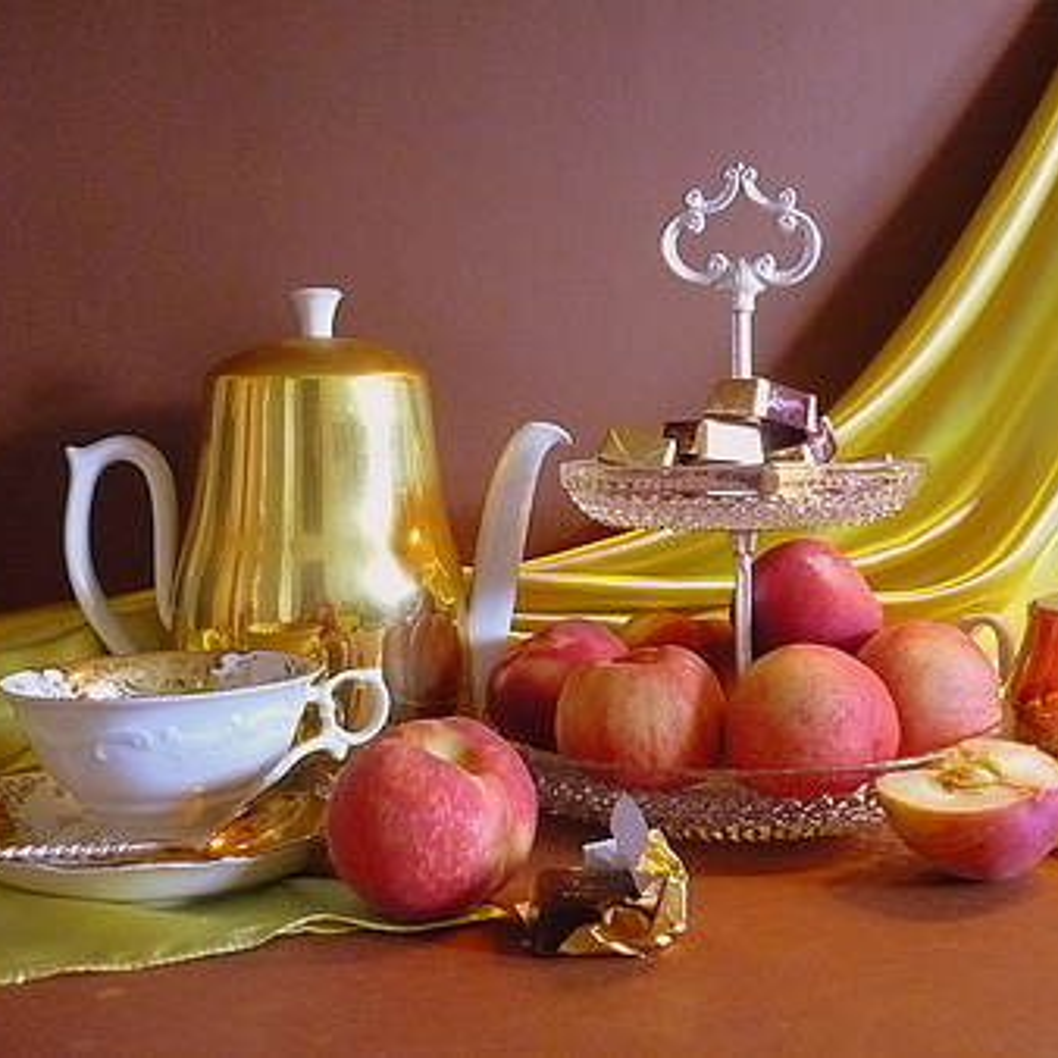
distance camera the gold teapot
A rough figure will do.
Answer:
approx. 98 cm
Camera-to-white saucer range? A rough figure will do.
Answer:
approx. 88 cm
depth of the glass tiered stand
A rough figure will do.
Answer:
approx. 90 cm
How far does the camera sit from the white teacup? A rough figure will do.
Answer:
approx. 83 cm
